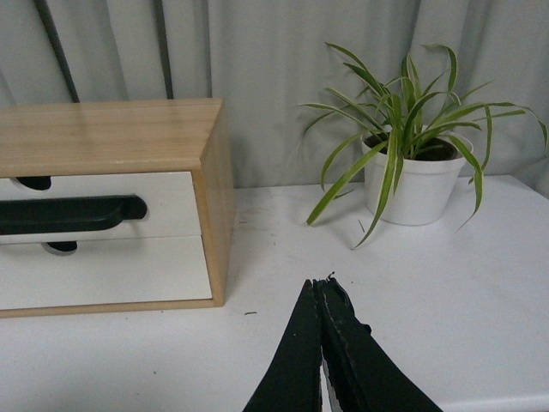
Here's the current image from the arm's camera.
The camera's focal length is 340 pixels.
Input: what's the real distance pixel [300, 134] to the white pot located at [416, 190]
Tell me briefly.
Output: ~236 millimetres
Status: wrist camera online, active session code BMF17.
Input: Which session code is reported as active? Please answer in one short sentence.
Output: The active session code is BMF17.
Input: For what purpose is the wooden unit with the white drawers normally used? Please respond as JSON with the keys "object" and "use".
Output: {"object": "wooden unit with white drawers", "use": "storing items"}
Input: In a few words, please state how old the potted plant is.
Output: Cannot be determined from the photo.
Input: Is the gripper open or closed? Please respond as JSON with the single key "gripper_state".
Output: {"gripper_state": "closed"}
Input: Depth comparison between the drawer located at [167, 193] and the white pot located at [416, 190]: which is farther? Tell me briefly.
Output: It would be the white pot.
